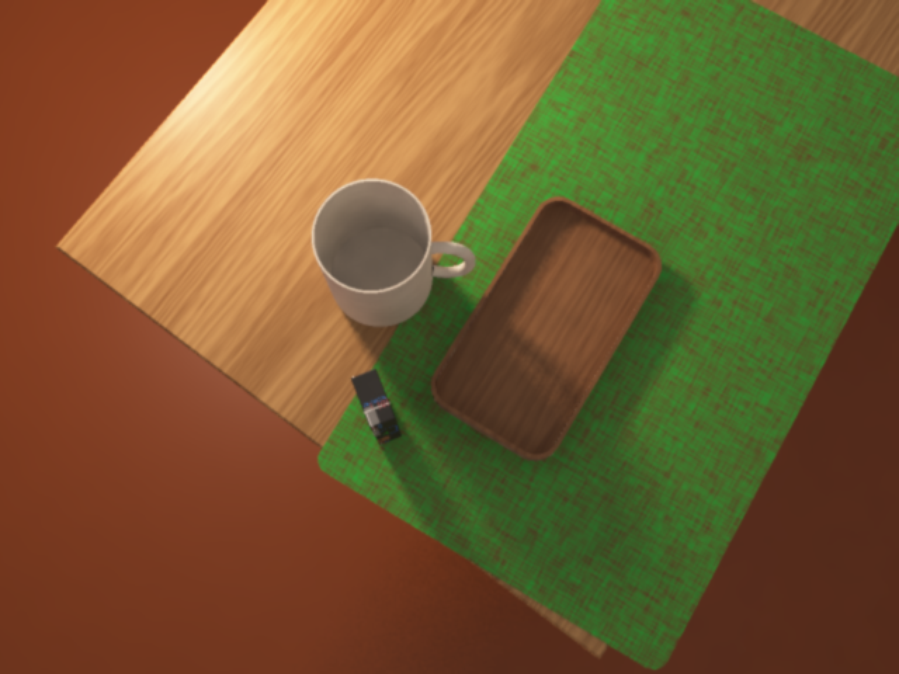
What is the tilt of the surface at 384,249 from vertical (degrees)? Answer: 90
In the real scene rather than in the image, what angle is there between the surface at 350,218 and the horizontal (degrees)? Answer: 90
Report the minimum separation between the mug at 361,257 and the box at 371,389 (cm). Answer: 6.0
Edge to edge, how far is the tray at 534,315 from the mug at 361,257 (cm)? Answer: 2.7
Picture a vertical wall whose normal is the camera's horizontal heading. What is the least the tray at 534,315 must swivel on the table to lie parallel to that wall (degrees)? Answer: 59
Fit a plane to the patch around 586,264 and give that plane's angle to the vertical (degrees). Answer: 90
